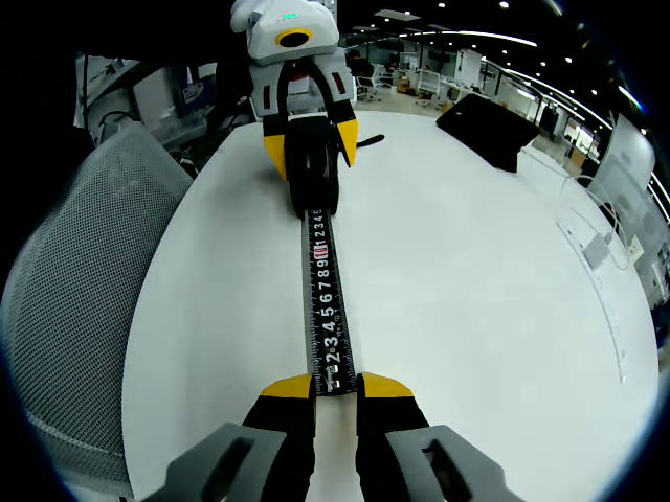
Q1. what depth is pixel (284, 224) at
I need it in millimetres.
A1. About 201 millimetres from the camera.

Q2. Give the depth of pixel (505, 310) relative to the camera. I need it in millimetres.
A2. The depth is 142 millimetres.

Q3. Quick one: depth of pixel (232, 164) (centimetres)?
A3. Depth: 28.8 centimetres.

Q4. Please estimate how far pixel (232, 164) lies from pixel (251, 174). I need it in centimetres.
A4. Close to 6.3 centimetres.

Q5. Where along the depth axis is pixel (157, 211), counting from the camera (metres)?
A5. 0.225 metres.

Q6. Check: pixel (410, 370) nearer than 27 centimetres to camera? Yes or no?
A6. Yes.

